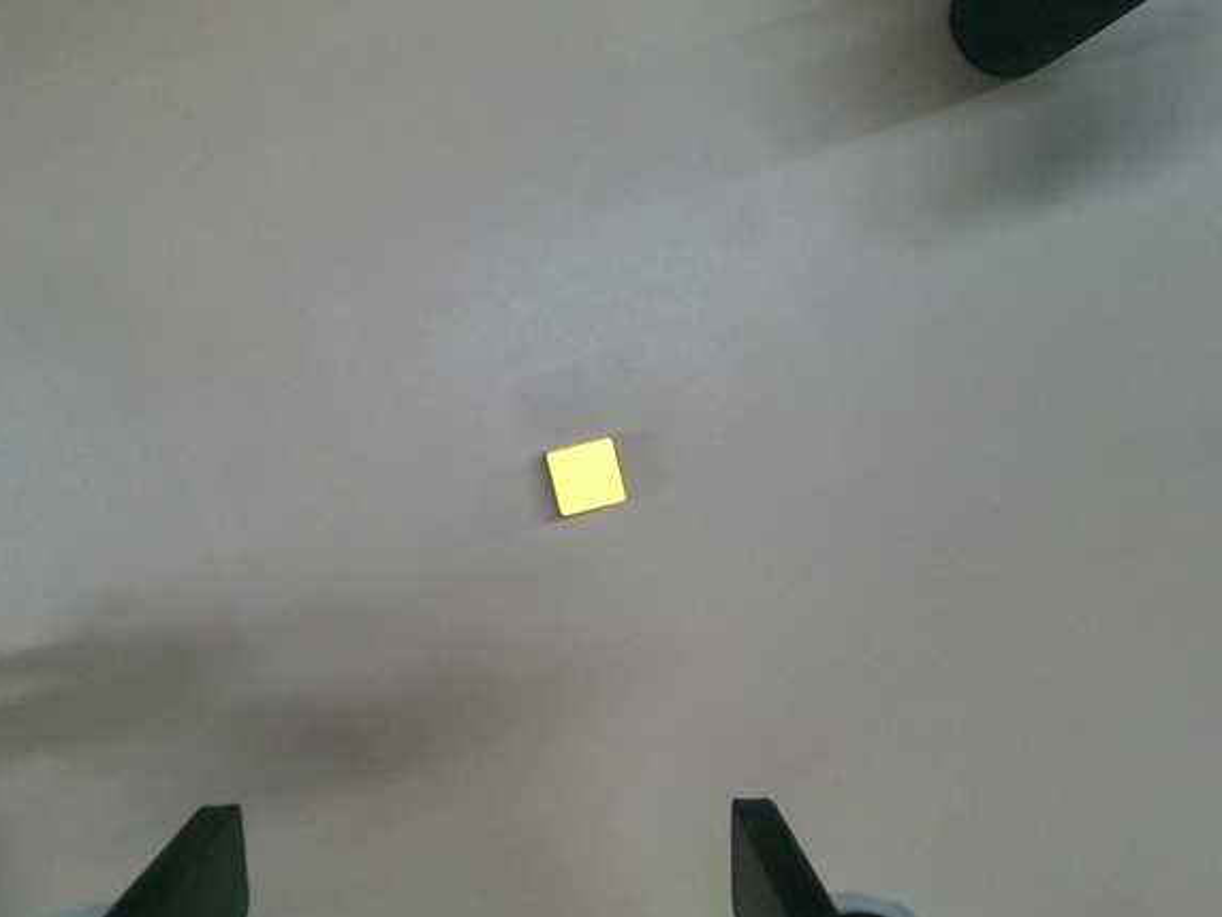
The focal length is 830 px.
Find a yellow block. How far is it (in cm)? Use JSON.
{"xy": [582, 475], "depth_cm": 62.9}
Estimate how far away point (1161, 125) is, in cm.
64.2
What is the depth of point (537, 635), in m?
0.68
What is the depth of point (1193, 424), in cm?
67.4
